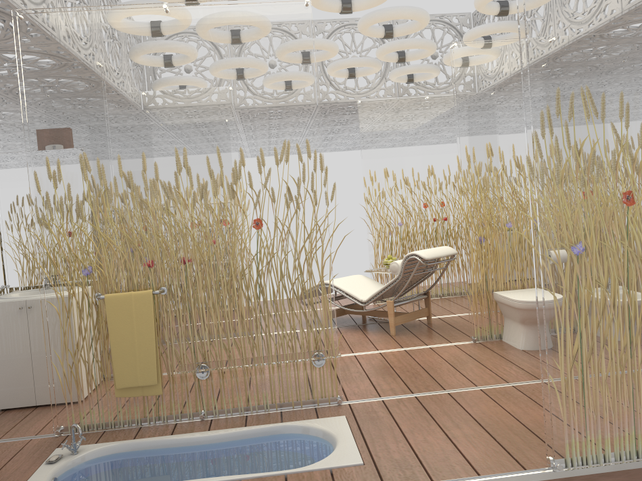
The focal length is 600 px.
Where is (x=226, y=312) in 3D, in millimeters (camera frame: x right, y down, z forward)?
(-595, 453, 3782)

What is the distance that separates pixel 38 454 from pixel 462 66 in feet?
14.0

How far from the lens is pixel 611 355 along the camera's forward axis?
270 centimetres

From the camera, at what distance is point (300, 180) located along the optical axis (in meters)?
3.79

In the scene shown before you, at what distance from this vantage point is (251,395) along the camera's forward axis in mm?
3820

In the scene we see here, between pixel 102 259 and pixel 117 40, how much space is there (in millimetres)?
1344

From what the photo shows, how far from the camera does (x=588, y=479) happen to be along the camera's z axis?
8.98ft

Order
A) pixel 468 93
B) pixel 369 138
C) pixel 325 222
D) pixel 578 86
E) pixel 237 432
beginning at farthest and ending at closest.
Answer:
pixel 369 138 > pixel 468 93 > pixel 325 222 > pixel 237 432 > pixel 578 86

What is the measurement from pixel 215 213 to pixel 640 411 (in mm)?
2530

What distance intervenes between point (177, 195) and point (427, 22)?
3.42 m

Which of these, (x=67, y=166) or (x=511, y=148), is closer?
(x=67, y=166)

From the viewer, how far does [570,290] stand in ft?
8.75

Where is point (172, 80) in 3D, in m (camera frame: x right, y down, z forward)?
(-0.92, -0.98, 3.69)

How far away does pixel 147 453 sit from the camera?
345 cm

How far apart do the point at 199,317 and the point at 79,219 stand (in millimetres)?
946

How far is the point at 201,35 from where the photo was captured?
3.69m

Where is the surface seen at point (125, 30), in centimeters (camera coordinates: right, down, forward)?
(-119, -128, 365)

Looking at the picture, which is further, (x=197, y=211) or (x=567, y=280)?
(x=197, y=211)

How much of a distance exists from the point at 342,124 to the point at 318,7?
600 centimetres

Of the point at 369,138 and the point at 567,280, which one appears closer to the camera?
the point at 567,280

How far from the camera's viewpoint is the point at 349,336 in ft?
19.5

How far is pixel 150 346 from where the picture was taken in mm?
3667

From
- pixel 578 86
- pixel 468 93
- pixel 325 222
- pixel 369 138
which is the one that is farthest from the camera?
pixel 369 138
